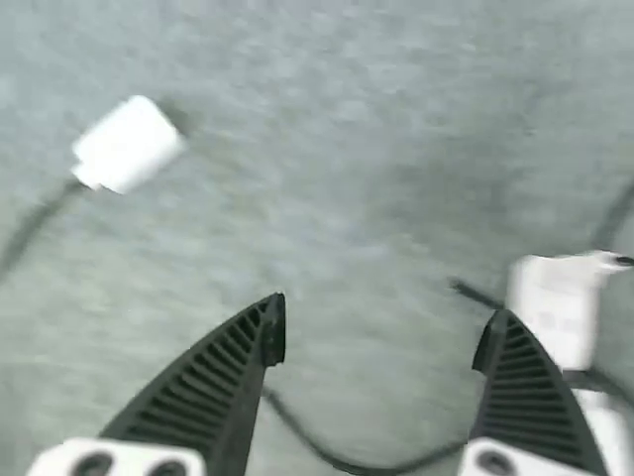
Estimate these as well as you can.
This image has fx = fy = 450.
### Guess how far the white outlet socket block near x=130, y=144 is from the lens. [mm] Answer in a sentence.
I'd say 248 mm.

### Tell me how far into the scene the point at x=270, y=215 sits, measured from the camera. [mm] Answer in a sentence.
The point at x=270, y=215 sits about 255 mm away.

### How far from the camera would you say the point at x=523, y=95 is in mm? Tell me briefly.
About 256 mm.

